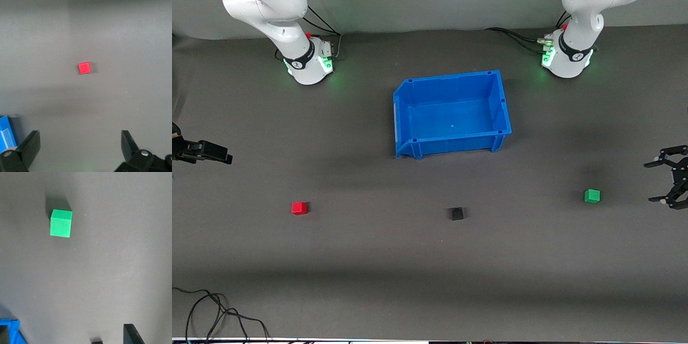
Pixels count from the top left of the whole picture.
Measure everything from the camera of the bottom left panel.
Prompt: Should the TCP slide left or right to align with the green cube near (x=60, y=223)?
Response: left

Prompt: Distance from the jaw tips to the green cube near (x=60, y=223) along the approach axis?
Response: 7.2 in

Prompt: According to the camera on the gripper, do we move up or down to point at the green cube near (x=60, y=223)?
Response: up

